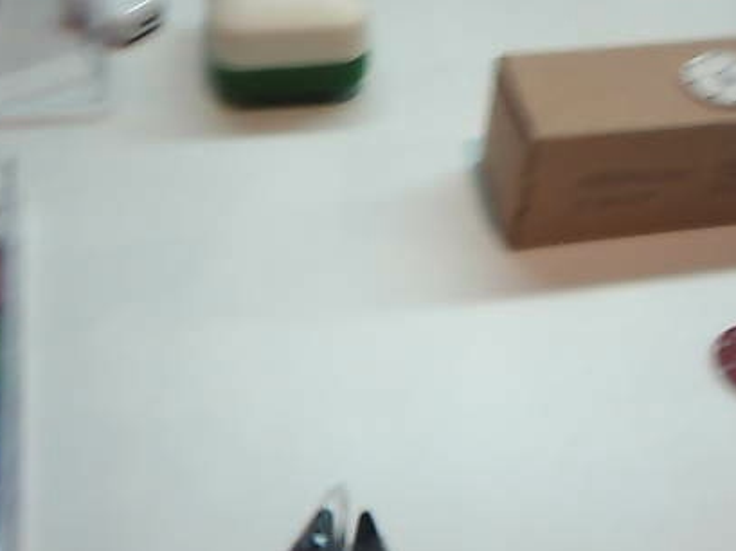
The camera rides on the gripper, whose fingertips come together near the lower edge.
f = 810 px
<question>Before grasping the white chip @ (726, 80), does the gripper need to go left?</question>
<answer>No</answer>
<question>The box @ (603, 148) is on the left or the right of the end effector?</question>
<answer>I'd say right.</answer>
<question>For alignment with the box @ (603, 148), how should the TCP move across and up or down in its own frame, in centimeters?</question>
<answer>It's 8.7 cm right and 6.7 cm down in the gripper's frame.</answer>
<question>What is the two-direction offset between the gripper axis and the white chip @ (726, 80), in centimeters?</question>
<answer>You'd move 14.8 cm right and 4.8 cm down.</answer>
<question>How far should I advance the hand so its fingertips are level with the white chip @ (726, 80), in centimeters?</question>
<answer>29.9 cm.</answer>
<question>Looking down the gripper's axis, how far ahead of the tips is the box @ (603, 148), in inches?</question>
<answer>Looks like 10.4 in.</answer>
